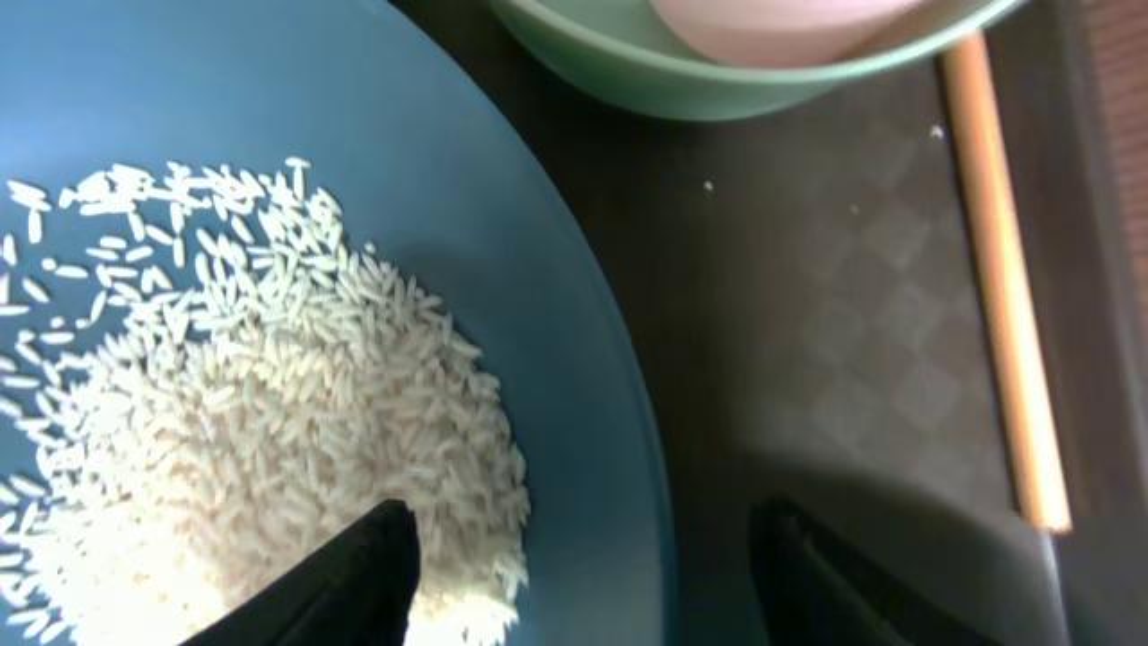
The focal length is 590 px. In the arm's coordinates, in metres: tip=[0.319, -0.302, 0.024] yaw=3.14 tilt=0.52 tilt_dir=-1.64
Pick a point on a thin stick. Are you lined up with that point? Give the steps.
Thin stick: pixel (994, 226)
Where the gripper would land: (571, 513)
Offset right in the image: about 0.092 m
Offset up in the image: about 0.057 m
Image right, in the arm's axes = (cos(yaw), sin(yaw)) = (cos(3.14), sin(3.14)) = (-1.000, 0.002)
Image up, in the arm's axes = (-sin(yaw), cos(yaw)) = (-0.002, -1.000)
Move = offset right * image right + offset up * image up = 0.092 * (-1.000, 0.002) + 0.057 * (-0.002, -1.000) = (-0.092, -0.057) m
Target = tip + move = (0.319, -0.302) + (-0.092, -0.057) = (0.227, -0.359) m
Length of the move = sqrt((-0.092)^2 + (-0.057)^2) = 0.108 m
Lined up (within 0.02 m)? 0.108 >= 0.02, so no
